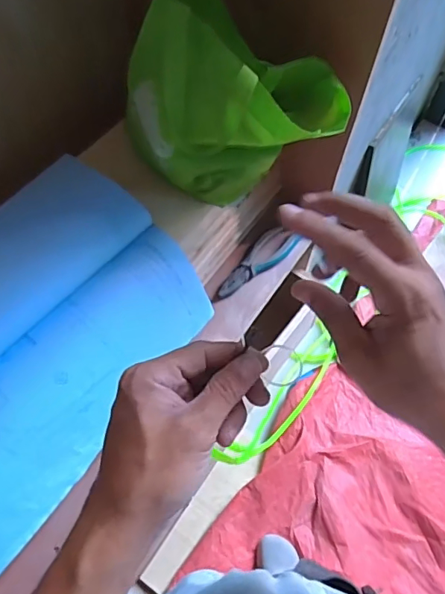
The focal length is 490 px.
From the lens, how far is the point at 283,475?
1.28 meters

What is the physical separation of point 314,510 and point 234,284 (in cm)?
71.9

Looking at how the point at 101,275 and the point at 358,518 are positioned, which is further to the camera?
the point at 358,518

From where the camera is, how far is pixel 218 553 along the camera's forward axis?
1.18m

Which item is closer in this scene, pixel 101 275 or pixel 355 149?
pixel 101 275

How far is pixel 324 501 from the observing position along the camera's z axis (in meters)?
1.25

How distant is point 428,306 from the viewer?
261 mm

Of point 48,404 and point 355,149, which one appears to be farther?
point 355,149

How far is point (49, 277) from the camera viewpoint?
2.126ft

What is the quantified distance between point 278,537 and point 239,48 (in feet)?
3.54

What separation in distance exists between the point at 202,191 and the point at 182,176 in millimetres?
35

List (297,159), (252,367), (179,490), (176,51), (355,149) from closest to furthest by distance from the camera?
(179,490) < (252,367) < (176,51) < (297,159) < (355,149)

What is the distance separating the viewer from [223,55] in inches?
21.39

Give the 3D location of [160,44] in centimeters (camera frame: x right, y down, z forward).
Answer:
(-7.0, -28.5, 55.4)

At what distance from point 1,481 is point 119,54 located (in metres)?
0.64

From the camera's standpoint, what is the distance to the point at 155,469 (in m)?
0.26

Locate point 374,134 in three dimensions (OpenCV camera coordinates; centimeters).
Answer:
(37.9, -40.5, 121.8)

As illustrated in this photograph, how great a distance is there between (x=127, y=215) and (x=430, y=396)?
1.635 ft

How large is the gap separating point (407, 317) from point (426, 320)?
0.01 meters

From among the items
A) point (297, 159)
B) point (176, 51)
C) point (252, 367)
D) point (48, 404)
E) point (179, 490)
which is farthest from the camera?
point (297, 159)

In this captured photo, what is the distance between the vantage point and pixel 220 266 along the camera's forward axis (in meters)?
0.85

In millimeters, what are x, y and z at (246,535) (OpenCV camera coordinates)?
(58, 576, 1208)

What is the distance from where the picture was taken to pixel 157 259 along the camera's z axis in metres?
0.70
